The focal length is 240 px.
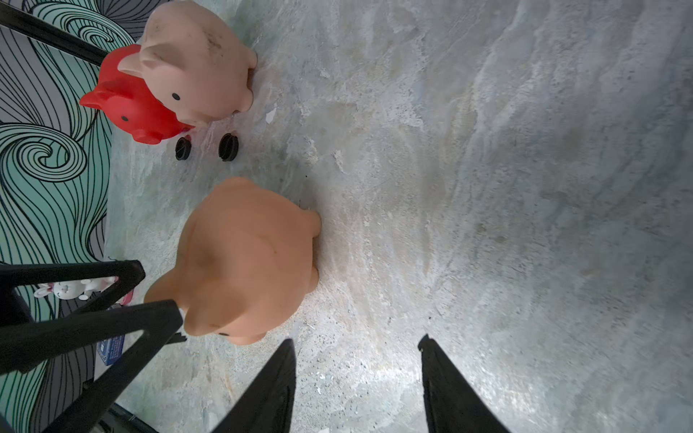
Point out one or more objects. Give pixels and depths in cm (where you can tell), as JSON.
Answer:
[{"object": "small white toy", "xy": [71, 291]}, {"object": "red piggy bank", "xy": [130, 108], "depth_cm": 31.0}]

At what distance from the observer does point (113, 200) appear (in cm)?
54.3

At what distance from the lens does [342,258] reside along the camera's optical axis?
231 mm

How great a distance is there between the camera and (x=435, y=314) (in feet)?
0.613

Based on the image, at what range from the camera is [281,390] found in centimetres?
7.9

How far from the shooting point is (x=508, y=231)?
0.170 metres

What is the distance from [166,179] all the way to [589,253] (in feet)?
1.763

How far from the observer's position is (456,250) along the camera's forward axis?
184mm

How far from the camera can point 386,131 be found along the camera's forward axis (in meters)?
0.221

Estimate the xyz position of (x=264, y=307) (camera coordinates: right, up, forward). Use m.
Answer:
(-0.065, -0.065, 0.180)

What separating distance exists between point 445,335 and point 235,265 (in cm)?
16.0

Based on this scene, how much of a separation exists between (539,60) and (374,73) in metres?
0.128

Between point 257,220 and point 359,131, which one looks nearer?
point 257,220

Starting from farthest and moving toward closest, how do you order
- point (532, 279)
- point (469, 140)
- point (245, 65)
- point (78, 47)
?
point (78, 47) → point (245, 65) → point (469, 140) → point (532, 279)

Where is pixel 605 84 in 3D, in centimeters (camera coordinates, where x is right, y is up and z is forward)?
(15.8, 7.6, 15.1)

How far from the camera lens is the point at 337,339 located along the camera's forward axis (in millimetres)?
225

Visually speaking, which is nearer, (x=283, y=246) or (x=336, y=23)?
(x=283, y=246)

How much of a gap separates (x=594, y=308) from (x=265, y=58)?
389mm
